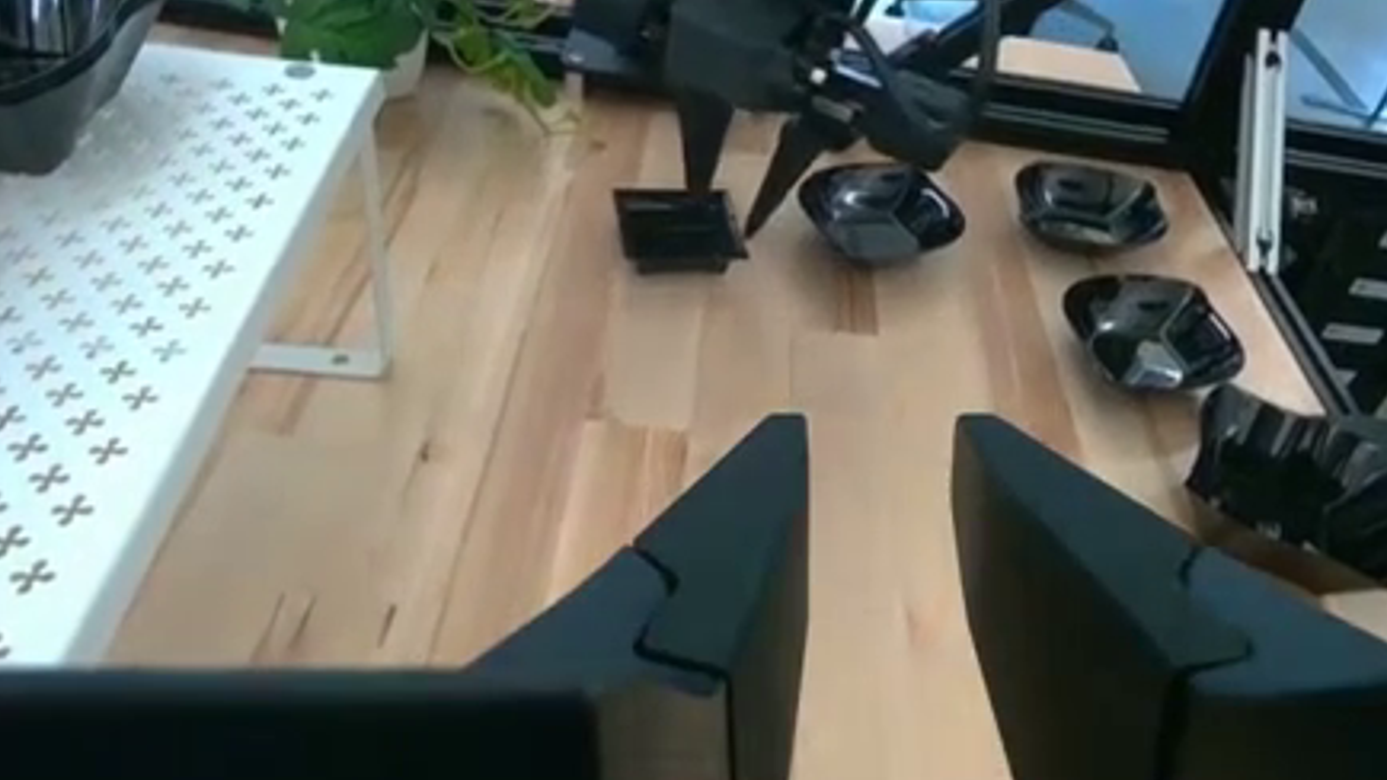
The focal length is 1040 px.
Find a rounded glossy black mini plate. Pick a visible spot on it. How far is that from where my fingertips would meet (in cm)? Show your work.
Where the fingertips would meet: at (888, 470), depth ≈ 11.0 cm
Rounded glossy black mini plate: at (883, 212), depth ≈ 54.7 cm
Ahead = object depth − fingertip depth = 54.7 − 11.0 = 43.7 cm
Right of the fingertips ≈ 3.8 cm
Down from the fingertips ≈ -5.9 cm
Total distance = √(ahead² + right² + down²) = √(43.7² + 3.8² + (-5.9)²) = 44.3 cm
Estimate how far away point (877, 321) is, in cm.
52.1
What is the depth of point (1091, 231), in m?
0.591
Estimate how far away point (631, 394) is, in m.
0.452
